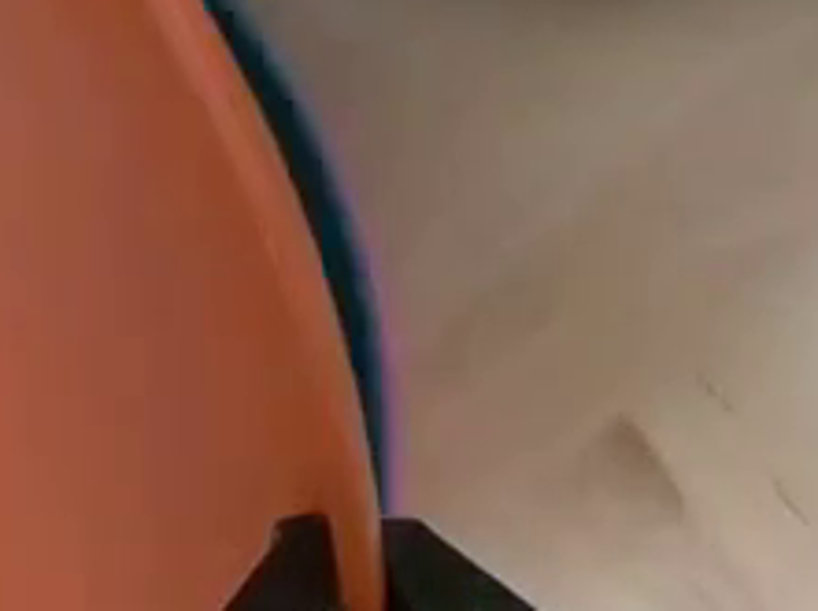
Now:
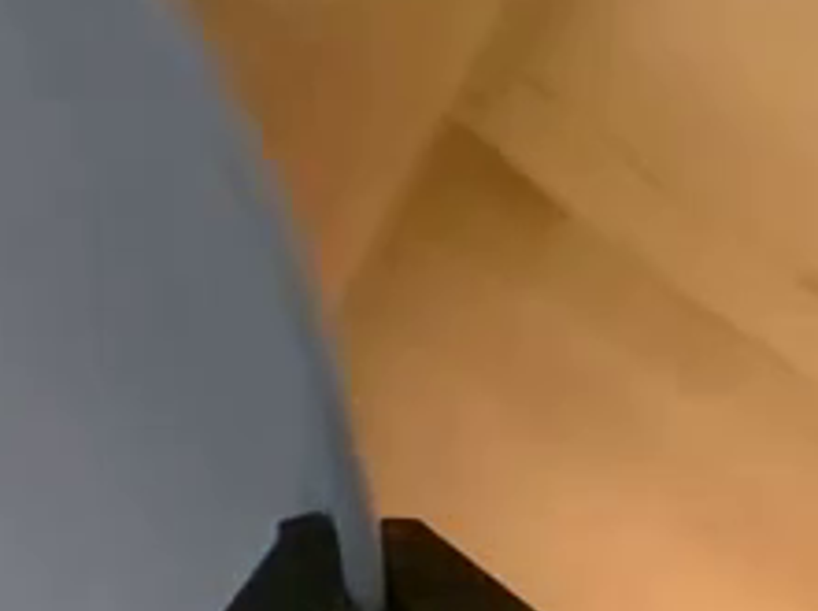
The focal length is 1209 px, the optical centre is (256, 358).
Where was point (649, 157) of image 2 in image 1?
[801, 484]
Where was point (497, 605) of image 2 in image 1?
on the gripper
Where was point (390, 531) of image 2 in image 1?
on the gripper
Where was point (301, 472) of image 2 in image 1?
moved
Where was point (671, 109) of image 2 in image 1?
out of view
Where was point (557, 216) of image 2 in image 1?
[680, 508]
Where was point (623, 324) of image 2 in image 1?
out of view
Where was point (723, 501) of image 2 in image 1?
out of view
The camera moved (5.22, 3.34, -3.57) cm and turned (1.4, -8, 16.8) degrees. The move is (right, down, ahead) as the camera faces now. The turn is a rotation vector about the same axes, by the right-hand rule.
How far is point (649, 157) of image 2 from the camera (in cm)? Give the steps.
Match in image 1: (801, 484)
Lens distortion: small
Without the rotation = (801, 484) rotated by (-1.4, 8, -16.8) degrees = (1037, 323)
Disparity in x = 1037 − 649 = 388 px
Pixels from centre = 1037 − 256 = 781 px
Depth = (focal length × move right − pixels from centre × move ahead) / disparity = (1209 × 5.22 − 781 × (-3.57)) / 388 = (6310.98 − (-2788.17)) / 388 = 9099.15 / 388 = 23.5 cm
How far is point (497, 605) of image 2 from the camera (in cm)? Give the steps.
Match in image 1: it moves with the camera, so can't triangulate
Depth by eye ≈ 8.7 cm
